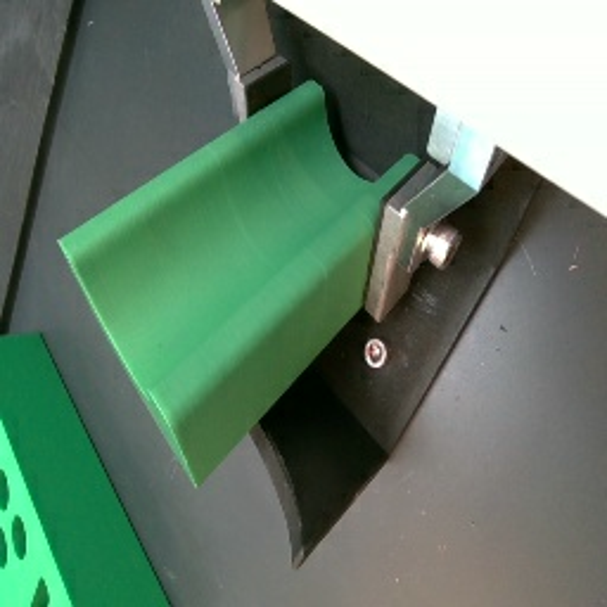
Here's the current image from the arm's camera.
Input: Depth of the point at 307,387 from the viewer, in millimetres?
Output: 158 mm
Input: From the camera's point of view, is the point at 100,359 or the point at 143,231 farther away?
Output: The point at 100,359
Input: does the camera sit more than 200 mm from the point at 558,556
True or false?
Output: False
Input: How far back from the lens is the point at 492,304, in millimetres?
Output: 141 mm
Input: Estimate the camera's range to the point at 290,200. Use millimetres.
Output: 138 mm
Input: Please estimate how far the point at 143,231 lies from the point at 492,304. Use millimetres.
Output: 126 mm
Input: Distance from camera to the point at 148,318: does it exceed 73 mm? True or false?
Output: True
